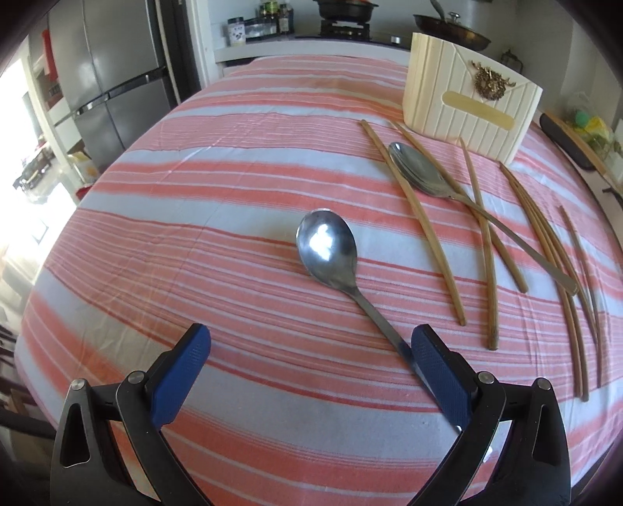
Would point (433,292) be more than 300 millimetres from the camera in this shot?
(a) Yes
(b) No

(b) No

Judge whether point (160,191) lies more than 300 millimetres away from the camera.
(a) Yes
(b) No

(b) No

depth of point (361,60)
(a) 474 millimetres
(b) 134 millimetres
(c) 252 millimetres

(a) 474 millimetres

What's the z-distance of point (482,264) from the camera?
(a) 135 millimetres
(b) 234 millimetres

(a) 135 millimetres

Less than 400 millimetres from the camera: is that where point (239,174) is?
(a) No
(b) Yes

(b) Yes

What's the range from the camera to point (344,202)?
(a) 332 millimetres
(b) 166 millimetres

(b) 166 millimetres

camera to point (305,308) distance pls
(a) 123 millimetres
(b) 211 millimetres

(a) 123 millimetres

What's the 3D distance point (361,60) to point (344,202)?
(a) 2372 millimetres
(b) 592 millimetres
(c) 1185 millimetres
(d) 296 millimetres

(b) 592 millimetres

